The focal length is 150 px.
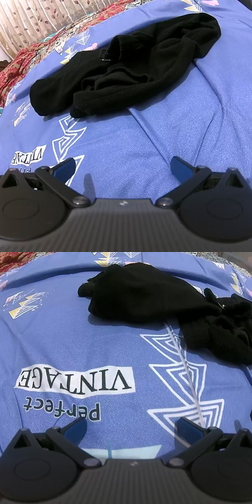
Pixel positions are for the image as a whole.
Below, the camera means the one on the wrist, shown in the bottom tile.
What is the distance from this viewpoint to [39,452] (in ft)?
0.190

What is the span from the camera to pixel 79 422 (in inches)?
4.69

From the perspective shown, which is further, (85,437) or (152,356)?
(152,356)

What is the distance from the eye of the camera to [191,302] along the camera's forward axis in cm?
20.6

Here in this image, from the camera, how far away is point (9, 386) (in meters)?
0.148

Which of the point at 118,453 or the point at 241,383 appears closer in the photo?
the point at 118,453

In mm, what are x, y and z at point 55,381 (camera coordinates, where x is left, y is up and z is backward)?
(84, -3, -158)

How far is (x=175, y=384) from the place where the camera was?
0.537 ft

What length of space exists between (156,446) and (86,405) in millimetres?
82

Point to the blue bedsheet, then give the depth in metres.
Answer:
(53, 349), 0.187 metres

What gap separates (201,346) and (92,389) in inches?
6.51

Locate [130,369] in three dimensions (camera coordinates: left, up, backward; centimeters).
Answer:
(-0.5, 1.0, -17.1)

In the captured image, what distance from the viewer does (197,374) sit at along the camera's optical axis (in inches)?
6.88

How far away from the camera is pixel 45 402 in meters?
0.143

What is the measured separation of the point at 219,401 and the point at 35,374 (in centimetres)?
23.8

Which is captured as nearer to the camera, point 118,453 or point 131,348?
point 118,453

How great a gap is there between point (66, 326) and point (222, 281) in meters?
0.637

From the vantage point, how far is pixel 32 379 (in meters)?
0.156
